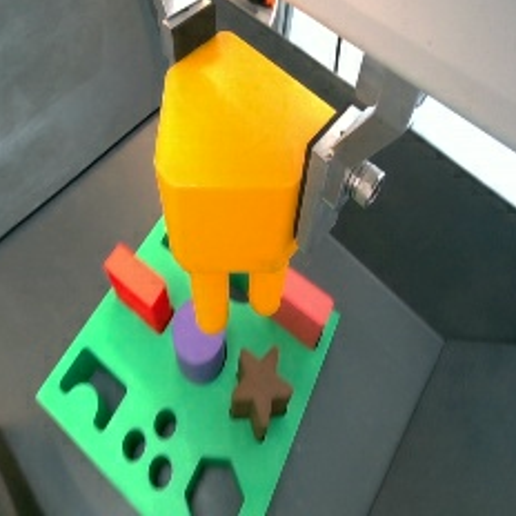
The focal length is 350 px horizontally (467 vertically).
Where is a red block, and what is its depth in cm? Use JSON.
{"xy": [303, 312], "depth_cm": 33.3}
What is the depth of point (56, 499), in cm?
34.6
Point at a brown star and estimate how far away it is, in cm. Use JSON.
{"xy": [261, 394], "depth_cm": 29.8}
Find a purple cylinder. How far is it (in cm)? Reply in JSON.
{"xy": [201, 356], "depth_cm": 31.1}
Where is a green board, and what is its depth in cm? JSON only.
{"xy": [114, 343], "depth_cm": 36.4}
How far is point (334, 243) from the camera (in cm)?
48.3
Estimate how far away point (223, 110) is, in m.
0.127
